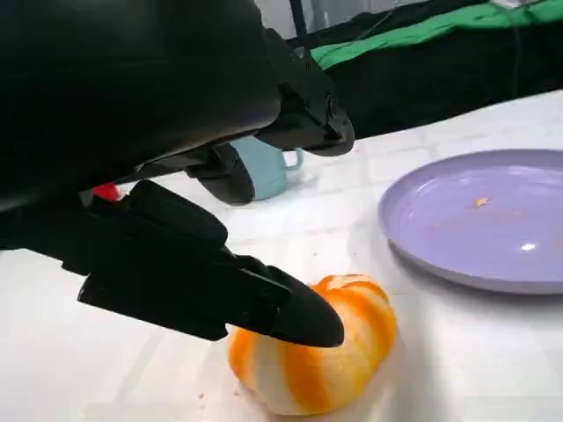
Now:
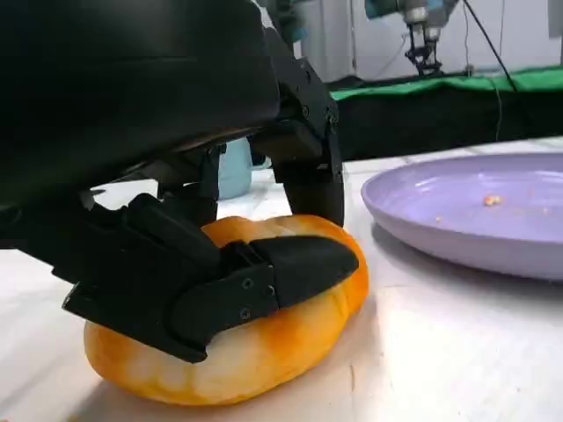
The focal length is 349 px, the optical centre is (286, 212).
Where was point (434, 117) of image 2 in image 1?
[449, 63]
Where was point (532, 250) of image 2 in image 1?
[477, 275]
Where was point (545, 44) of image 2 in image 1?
out of view
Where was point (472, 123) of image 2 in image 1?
[489, 65]
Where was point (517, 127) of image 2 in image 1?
[536, 62]
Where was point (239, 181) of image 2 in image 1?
[277, 181]
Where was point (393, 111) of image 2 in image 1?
[408, 62]
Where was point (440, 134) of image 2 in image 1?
[456, 79]
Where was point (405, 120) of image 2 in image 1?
[420, 69]
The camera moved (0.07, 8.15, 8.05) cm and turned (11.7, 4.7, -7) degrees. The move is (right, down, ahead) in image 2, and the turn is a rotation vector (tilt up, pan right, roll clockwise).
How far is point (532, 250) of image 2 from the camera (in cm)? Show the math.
Same point in image 1: (477, 275)
Lens distortion: small
Without the rotation = (477, 275) rotated by (-11.7, -4.7, 7) degrees = (439, 370)
Shift in y = 370 - 250 = 120 px
Pixels from centre = 370 - 212 = 158 px
Depth = (focal length * move down - pixels from centre * move ahead) / shift = (349 * 8.15 - 158 * 8.05) / 120 = (2844.35 - 1271.9) / 120 = 1572.45 / 120 = 13.1 cm
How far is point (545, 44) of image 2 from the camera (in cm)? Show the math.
Same point in image 1: out of view, so can't triangulate
Estimated depth ≈ 154.2 cm
